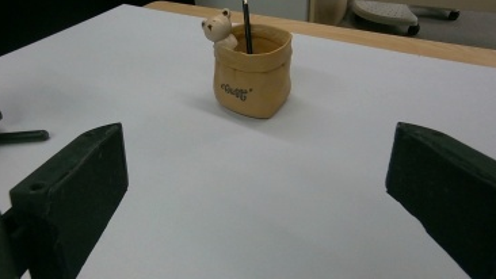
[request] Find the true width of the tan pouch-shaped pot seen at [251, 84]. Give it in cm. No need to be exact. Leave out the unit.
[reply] 8
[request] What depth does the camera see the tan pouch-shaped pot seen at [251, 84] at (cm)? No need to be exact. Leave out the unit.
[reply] 28
